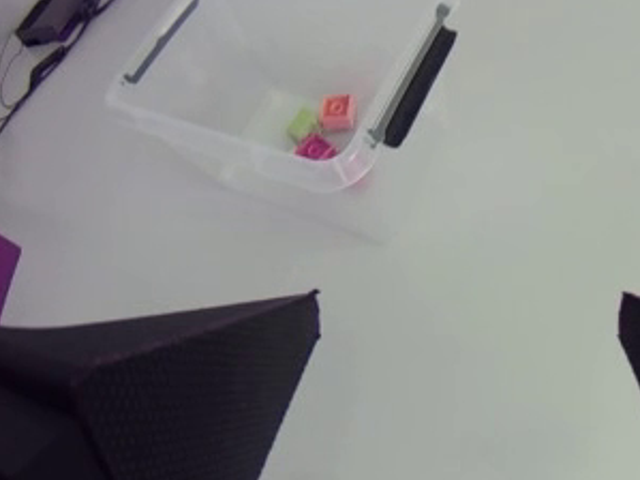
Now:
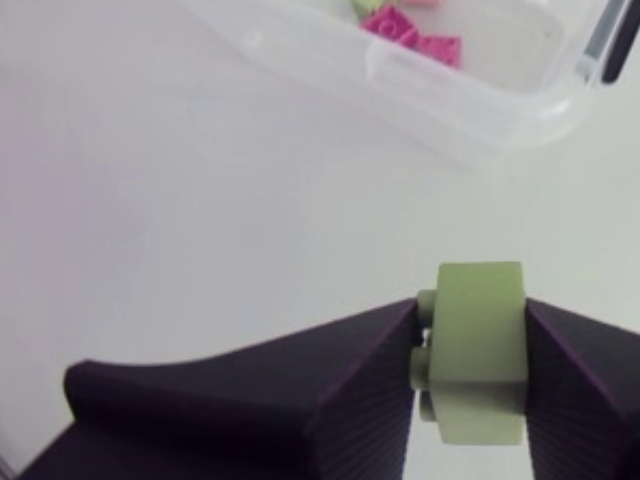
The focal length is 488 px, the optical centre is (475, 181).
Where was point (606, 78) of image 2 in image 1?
[390, 140]
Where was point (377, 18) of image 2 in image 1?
[307, 144]
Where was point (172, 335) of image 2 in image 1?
hidden
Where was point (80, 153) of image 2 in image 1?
[109, 264]
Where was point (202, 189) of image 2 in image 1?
[198, 280]
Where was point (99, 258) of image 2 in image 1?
hidden
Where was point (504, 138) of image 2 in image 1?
[327, 185]
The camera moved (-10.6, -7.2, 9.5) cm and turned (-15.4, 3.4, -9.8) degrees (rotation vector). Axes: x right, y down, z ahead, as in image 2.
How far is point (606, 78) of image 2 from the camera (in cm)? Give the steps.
In image 1: (390, 140)
Lens distortion: small
With the camera's turn undone = (390, 140) rotated by (15.4, -3.4, 9.8) degrees = (374, -17)
Parallax in x = 374 - 606 = -232 px
Pixels from centre = 374 - 475 = -101 px
Depth = (focal length * move right - pixels from centre * move ahead) / parallax = (488 * (-10.6) - (-101) * 9.5) / (-232) = (-5172.8 - (-959.5)) / (-232) = -4213.3 / (-232) = 18.2 cm
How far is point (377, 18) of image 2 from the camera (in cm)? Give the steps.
In image 1: (307, 144)
Lens distortion: too large to triangulate
Depth by eye ~ 33.5 cm
